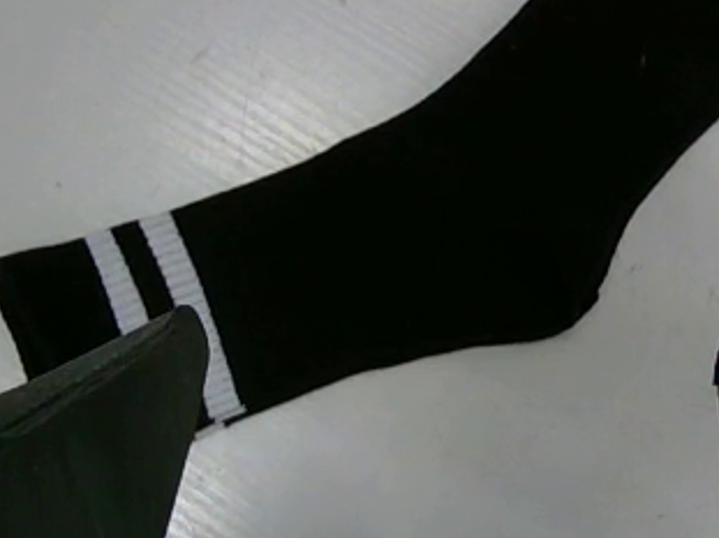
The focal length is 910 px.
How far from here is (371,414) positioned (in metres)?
0.311

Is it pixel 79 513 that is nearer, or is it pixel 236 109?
pixel 79 513

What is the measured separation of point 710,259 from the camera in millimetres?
317

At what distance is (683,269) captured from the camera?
0.316 m

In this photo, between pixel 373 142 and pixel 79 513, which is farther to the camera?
pixel 373 142

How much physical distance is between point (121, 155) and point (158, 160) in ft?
0.039

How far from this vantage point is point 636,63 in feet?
1.028

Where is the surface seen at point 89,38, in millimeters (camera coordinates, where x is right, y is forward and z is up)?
(-90, 318, 78)

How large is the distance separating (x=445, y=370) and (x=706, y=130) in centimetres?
13.1

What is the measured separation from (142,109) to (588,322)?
0.170 metres

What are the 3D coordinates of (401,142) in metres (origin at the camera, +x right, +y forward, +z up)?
(0.015, 0.312, 0.044)

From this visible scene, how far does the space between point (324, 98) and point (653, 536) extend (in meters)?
0.192

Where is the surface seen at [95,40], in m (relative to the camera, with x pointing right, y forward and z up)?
(-0.088, 0.318, 0.078)

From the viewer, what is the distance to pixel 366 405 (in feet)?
1.021

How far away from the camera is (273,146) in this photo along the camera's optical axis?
31.6cm

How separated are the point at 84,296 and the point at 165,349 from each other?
176 mm

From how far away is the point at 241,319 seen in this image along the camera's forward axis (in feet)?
1.007

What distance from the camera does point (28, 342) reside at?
11.99 inches

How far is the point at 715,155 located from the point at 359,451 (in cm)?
16.7

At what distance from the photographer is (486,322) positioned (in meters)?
0.310
